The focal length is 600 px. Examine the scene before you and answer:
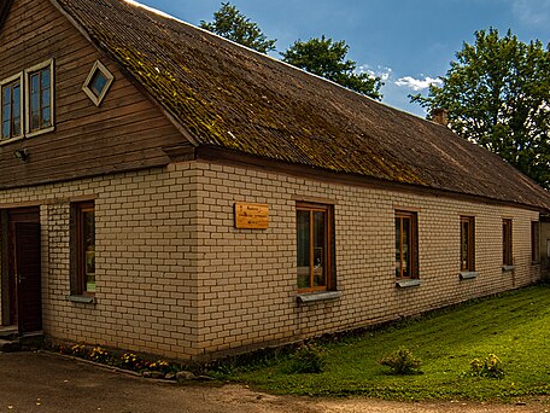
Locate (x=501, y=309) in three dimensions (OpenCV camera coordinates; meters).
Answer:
(6.02, 2.73, 17.46)

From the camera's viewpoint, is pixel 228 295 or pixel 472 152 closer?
pixel 228 295

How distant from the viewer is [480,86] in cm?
4559

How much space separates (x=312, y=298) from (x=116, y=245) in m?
3.78

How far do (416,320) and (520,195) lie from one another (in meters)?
11.8

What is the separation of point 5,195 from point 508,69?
4010 cm

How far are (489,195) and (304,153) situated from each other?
10.7 meters

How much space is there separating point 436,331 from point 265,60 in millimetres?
9083

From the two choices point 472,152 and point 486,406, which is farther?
point 472,152

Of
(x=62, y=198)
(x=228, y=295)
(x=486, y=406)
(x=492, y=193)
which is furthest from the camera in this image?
(x=492, y=193)

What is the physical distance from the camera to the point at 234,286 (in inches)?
388

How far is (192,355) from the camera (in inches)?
364

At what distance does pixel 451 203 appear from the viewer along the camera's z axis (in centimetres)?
1769

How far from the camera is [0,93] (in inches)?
514

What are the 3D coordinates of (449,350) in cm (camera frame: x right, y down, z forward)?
(308, 257, 1160)

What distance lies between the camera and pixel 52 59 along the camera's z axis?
11614 millimetres

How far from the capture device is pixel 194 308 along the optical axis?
922cm

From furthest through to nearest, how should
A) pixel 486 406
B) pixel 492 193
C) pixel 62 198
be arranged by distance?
pixel 492 193 → pixel 62 198 → pixel 486 406

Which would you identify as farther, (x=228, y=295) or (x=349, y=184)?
(x=349, y=184)

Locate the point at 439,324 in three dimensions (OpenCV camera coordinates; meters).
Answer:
(3.73, 2.68, 14.76)

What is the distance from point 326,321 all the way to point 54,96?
7018 millimetres

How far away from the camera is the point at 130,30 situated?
40.9 feet

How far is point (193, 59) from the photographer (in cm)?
1311
